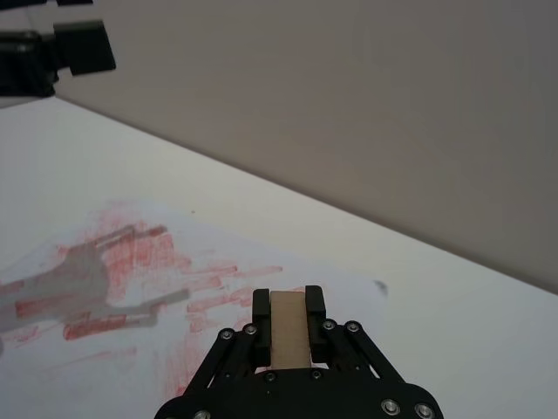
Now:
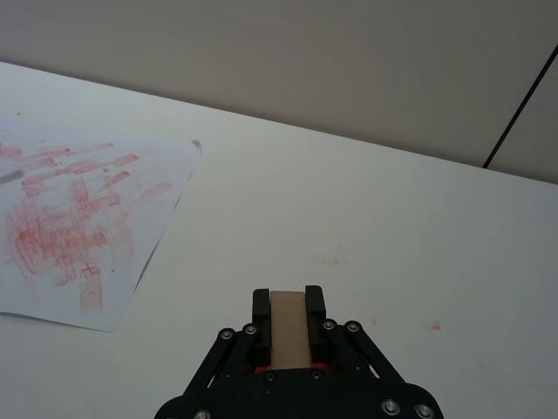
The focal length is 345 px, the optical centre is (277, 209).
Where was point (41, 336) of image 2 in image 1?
out of view
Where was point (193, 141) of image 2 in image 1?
[375, 282]
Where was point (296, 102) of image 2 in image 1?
[514, 250]
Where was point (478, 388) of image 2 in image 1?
out of view
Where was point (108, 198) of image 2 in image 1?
hidden
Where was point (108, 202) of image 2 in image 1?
hidden
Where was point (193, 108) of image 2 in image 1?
[371, 230]
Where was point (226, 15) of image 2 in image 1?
[444, 141]
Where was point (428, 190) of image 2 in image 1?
out of view
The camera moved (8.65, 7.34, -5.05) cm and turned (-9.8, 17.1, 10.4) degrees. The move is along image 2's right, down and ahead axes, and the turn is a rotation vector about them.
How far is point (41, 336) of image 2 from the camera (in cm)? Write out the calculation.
Same point in image 1: out of view, so can't triangulate
Estimated depth ≈ 20.5 cm
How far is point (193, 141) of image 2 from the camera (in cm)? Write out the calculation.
Same point in image 1: (375, 282)
Lens distortion: small
Without the rotation = (375, 282) rotated by (9.8, -17.1, -10.4) degrees = (275, 211)
Disparity in x = 275 - 193 = 82 px
Pixels from centre = 275 - 277 = -2 px
Depth = (focal length · move right - pixels from centre · move ahead) / disparity = (345 · 8.65 - (-2) · (-5.05)) / 82 = (2984.25 - 10.1) / 82 = 2974.15 / 82 = 36.3 cm
